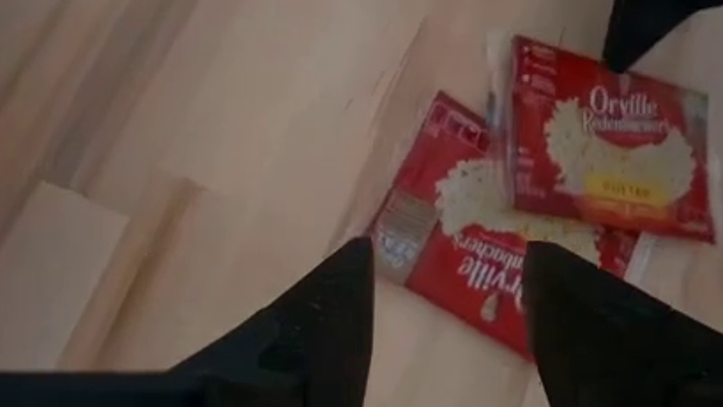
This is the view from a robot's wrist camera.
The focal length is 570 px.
Query: Tell me the distance from the viewpoint to the point at (573, 397). (in m)
Result: ~0.083 metres
Query: Depth-wise, which is further back, the point at (720, 27) or the point at (467, 154)?
Result: the point at (720, 27)
Query: Out of the point at (547, 222) and the point at (340, 347), which one is the farther away?
Result: the point at (547, 222)
